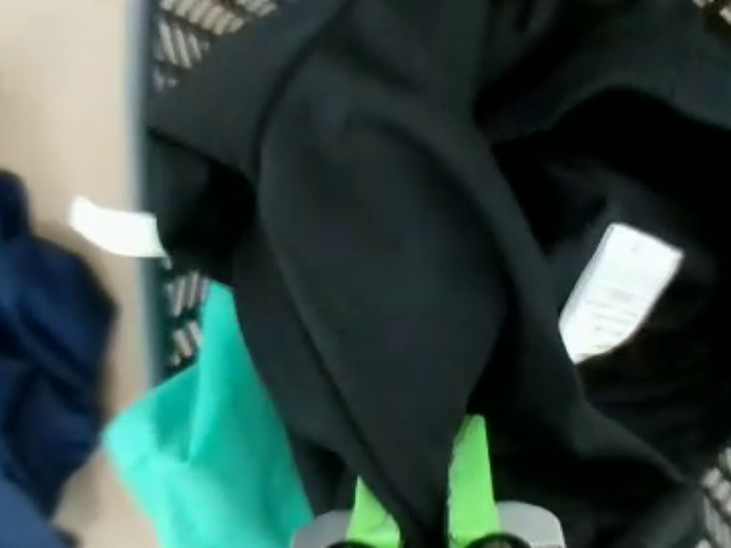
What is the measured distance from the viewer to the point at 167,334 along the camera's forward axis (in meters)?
0.241

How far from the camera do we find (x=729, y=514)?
0.818 feet

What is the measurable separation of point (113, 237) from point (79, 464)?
7.41 inches

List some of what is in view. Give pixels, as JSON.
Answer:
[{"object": "black garment", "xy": [386, 209]}]

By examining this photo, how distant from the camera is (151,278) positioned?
232 mm

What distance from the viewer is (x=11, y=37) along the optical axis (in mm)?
354

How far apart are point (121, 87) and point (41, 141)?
5.5 centimetres

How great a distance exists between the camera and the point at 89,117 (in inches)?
13.99

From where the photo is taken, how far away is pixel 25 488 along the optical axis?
32.7 cm

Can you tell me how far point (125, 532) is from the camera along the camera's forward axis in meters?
0.396

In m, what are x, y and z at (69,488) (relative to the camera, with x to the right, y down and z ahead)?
(-0.177, 0.124, 0.396)

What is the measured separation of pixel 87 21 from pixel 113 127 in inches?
2.33

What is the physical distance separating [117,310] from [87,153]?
0.082 metres

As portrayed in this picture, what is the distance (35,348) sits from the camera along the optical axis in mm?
334

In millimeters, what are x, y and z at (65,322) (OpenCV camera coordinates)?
(-150, 22, 343)
